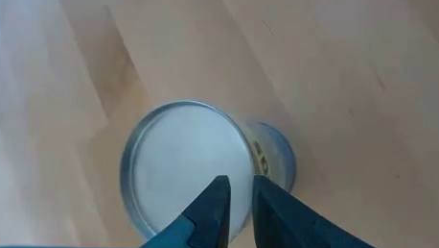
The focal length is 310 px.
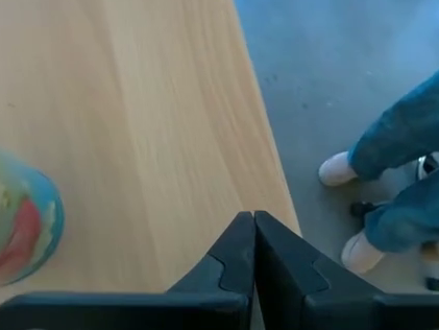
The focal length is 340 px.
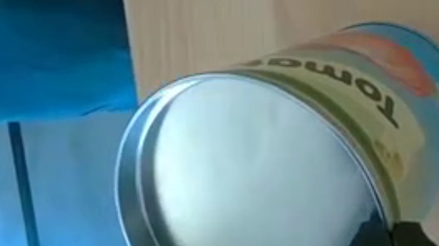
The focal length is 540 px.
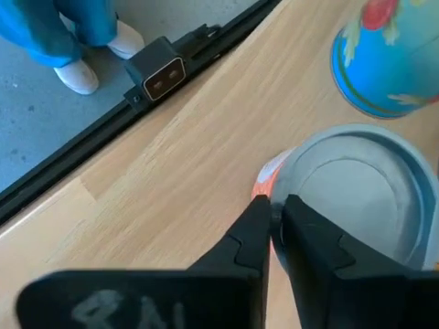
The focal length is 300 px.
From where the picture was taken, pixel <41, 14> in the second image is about 8.1 inches away.
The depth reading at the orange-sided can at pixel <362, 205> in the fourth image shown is 4.0 inches.
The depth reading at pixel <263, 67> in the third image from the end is 51.9 inches.
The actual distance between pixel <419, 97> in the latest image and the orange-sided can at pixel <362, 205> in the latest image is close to 3.0 inches.
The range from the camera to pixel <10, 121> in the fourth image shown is 41.9 inches.
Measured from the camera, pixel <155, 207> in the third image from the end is 7.5 inches away.
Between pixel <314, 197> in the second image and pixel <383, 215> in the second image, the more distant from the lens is pixel <314, 197> in the second image.
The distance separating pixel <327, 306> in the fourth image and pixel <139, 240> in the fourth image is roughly 4.4 inches.
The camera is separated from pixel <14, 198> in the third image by 82.7 inches.
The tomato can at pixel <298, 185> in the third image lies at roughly 4.6 inches from the camera.
